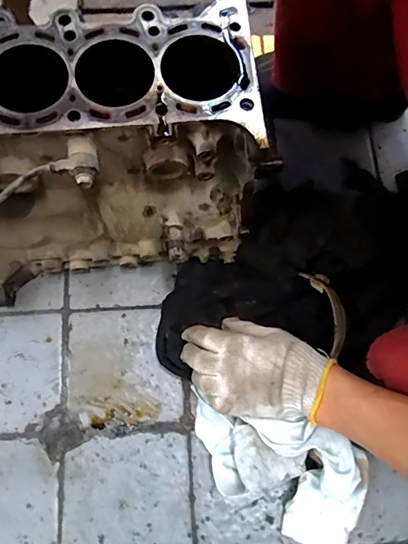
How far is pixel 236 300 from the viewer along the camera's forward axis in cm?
53.3

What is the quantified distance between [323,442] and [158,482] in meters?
0.202

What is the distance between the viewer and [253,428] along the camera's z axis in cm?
49.8

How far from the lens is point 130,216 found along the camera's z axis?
49.7cm

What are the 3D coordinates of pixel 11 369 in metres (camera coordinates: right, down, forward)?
(-0.246, 0.126, 0.546)

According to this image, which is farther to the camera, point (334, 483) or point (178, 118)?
point (334, 483)

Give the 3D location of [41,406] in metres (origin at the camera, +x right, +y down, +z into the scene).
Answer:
(-0.203, 0.169, 0.532)

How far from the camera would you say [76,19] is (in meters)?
0.404

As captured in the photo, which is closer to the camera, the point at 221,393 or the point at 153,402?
the point at 221,393

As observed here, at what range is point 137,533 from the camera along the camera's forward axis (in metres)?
0.489

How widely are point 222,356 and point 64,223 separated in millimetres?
244

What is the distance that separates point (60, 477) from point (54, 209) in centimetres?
31.8

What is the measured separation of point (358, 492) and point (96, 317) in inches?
15.24

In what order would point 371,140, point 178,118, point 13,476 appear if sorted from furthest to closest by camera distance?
point 371,140, point 13,476, point 178,118

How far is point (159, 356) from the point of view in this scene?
543mm

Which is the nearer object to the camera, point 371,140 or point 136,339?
point 136,339

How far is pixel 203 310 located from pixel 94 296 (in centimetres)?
15.6

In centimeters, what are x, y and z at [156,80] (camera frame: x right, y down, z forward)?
(-4.2, -16.9, 38.8)

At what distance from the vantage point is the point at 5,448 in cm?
51.3

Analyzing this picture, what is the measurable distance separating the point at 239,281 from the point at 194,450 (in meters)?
0.217

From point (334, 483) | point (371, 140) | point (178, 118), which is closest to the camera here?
point (178, 118)

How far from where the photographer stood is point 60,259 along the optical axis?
1.805 feet

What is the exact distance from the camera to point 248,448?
0.481 metres
